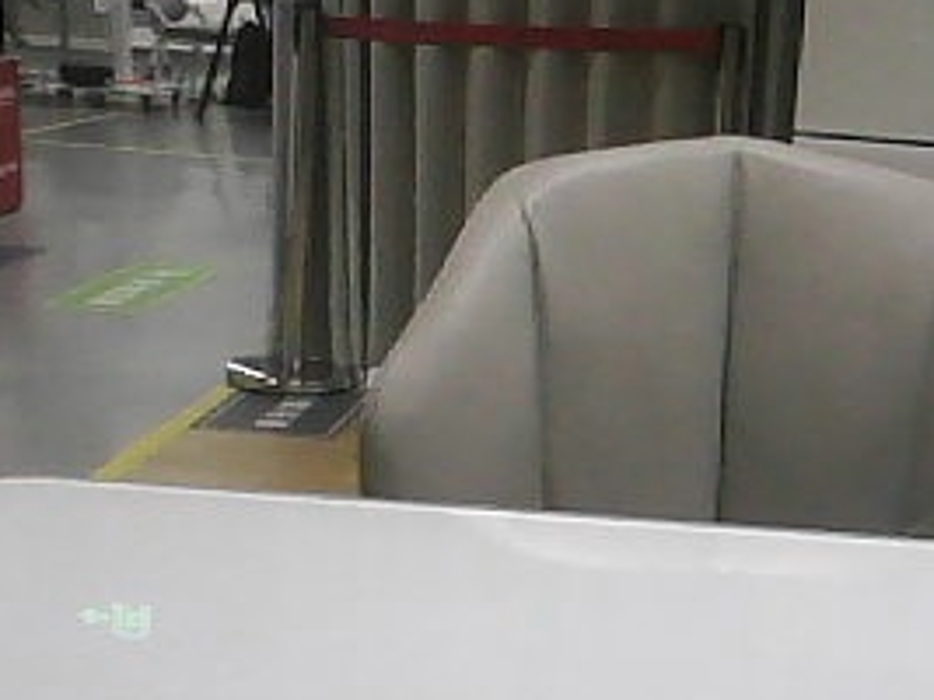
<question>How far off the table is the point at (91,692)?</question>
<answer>around 0.0 cm</answer>
